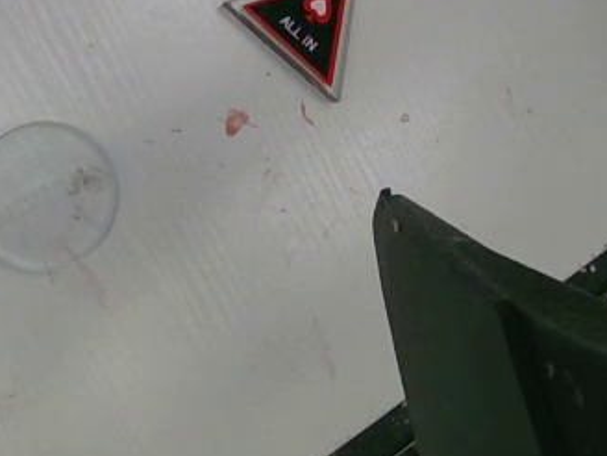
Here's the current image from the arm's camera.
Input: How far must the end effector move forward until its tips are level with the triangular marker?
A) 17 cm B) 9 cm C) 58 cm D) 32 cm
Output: A)
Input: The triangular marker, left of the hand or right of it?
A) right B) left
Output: A)
